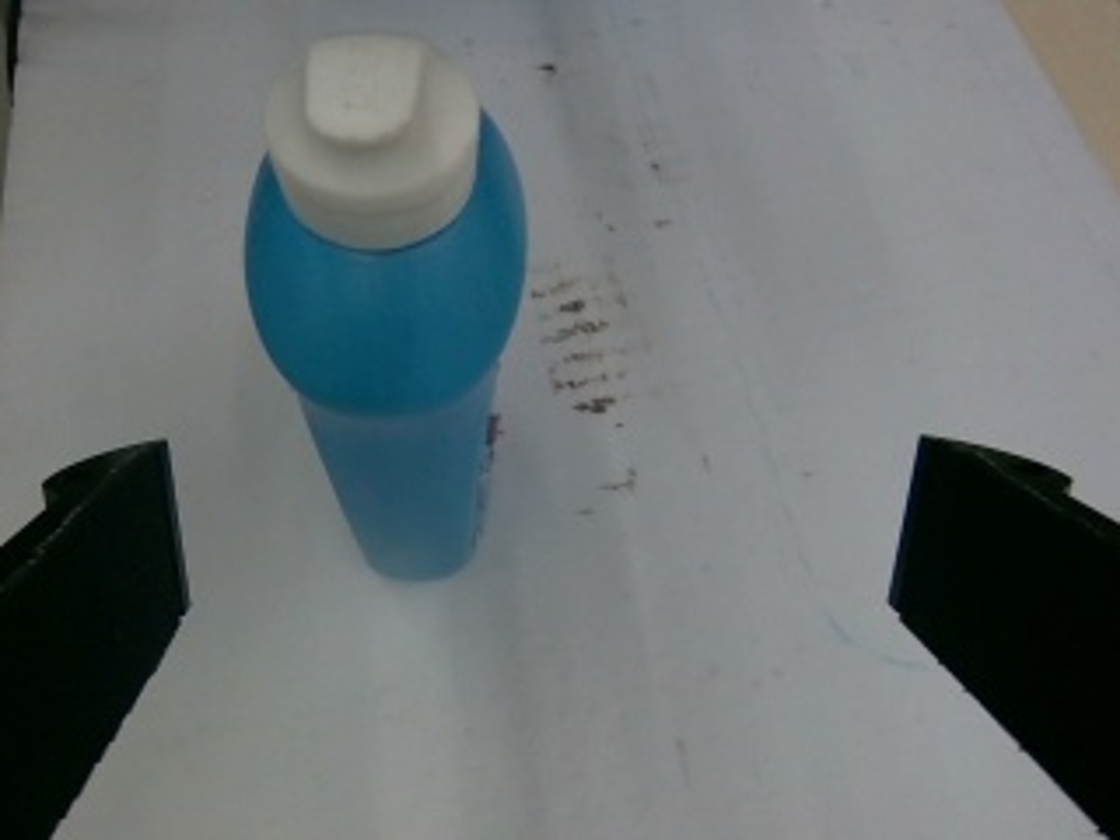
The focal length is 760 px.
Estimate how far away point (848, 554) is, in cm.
28.1
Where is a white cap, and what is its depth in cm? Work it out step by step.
Position in the image: (376, 110)
Opposite edges: (271, 141), (477, 141)
Span in the image = 477 - 271 = 206 px
Real span ≈ 3.0 cm
Distance = focal length · real span / span in the image = 760 · 3.0 / 206 = 11.1 cm
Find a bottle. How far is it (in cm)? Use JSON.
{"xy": [386, 239], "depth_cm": 11.7}
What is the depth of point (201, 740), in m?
0.253
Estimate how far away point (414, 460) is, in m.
0.161
